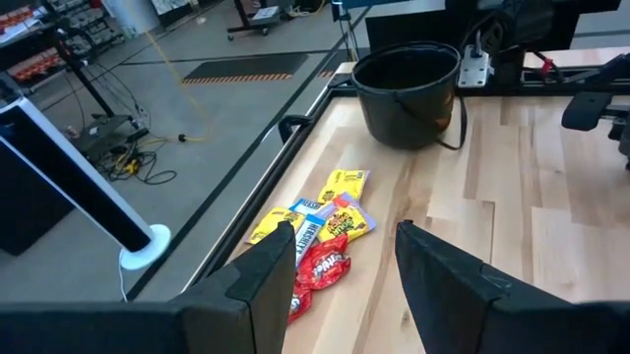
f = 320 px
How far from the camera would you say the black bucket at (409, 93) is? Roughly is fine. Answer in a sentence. Along the camera's viewing axis, the black bucket at (409, 93) is 47 cm out.
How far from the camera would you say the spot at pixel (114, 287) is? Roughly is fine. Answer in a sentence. Along the camera's viewing axis, the spot at pixel (114, 287) is 163 cm out.
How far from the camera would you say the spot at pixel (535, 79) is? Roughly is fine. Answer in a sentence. Along the camera's viewing axis, the spot at pixel (535, 79) is 61 cm out.
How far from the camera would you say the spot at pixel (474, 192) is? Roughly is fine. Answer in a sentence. Along the camera's viewing axis, the spot at pixel (474, 192) is 47 cm out.
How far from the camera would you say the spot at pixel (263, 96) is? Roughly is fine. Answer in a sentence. Along the camera's viewing axis, the spot at pixel (263, 96) is 277 cm out.
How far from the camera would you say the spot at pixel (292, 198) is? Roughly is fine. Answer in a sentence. Along the camera's viewing axis, the spot at pixel (292, 198) is 56 cm out.
